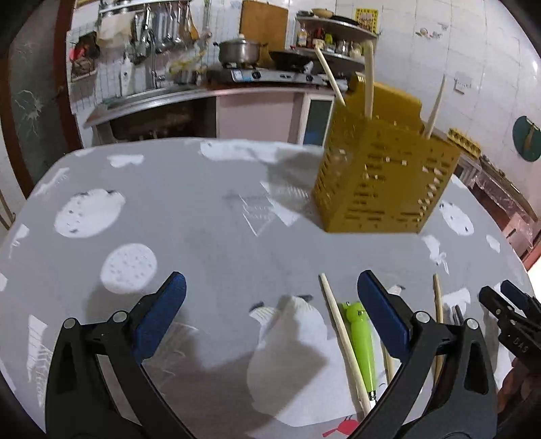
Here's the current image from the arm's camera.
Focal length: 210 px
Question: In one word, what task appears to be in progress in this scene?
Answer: Tidying

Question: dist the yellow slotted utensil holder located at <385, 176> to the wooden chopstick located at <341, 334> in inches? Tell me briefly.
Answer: roughly 5.9 inches

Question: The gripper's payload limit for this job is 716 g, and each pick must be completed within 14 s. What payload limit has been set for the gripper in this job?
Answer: The payload limit for the gripper is 716 g.

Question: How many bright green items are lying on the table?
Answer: One item

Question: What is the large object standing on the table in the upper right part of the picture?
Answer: A yellow slotted utensil holder

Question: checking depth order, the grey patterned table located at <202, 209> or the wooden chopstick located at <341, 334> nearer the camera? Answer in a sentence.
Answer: The wooden chopstick is nearer.

